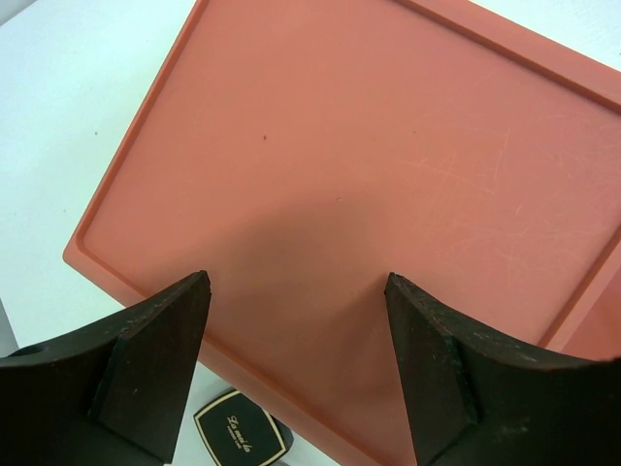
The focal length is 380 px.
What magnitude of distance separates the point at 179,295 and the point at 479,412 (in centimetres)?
9.1

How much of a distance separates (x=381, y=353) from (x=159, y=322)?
0.284ft

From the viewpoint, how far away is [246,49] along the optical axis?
15.9 cm

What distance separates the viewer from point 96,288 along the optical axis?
352 millimetres

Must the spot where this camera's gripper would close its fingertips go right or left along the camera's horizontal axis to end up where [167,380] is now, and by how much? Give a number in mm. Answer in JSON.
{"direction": "left", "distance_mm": 36}

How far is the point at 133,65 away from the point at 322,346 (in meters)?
0.317

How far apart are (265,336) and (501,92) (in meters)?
0.133

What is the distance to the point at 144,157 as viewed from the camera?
167mm

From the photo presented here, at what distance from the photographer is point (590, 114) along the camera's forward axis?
0.135m

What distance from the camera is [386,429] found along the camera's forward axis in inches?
5.85

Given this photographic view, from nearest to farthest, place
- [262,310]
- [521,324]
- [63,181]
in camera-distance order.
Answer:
[521,324]
[262,310]
[63,181]

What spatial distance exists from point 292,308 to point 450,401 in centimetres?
8.6

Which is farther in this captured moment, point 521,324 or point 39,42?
point 39,42

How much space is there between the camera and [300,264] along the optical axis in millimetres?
157

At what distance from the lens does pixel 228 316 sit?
16.3 cm

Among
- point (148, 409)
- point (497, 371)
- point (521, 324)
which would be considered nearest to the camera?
point (497, 371)

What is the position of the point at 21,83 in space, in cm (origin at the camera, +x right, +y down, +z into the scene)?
(-28.4, -14.6, 36.5)

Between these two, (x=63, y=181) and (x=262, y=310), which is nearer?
(x=262, y=310)

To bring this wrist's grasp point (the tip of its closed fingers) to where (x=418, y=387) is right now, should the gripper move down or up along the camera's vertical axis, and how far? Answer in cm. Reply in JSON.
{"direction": "down", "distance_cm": 2.5}

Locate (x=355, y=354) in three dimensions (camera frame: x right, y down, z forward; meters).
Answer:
(0.017, 0.049, 0.153)

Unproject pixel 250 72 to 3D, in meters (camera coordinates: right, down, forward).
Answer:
(-0.027, -0.067, 0.159)

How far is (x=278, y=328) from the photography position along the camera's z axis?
0.521ft

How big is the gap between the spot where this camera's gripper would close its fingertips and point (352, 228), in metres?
0.030

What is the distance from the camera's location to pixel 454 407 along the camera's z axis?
0.256ft

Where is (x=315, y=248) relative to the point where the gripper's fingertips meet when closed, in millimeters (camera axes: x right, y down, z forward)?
(7, -13, 6)

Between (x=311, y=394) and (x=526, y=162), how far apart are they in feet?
0.404

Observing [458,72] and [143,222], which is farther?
[143,222]
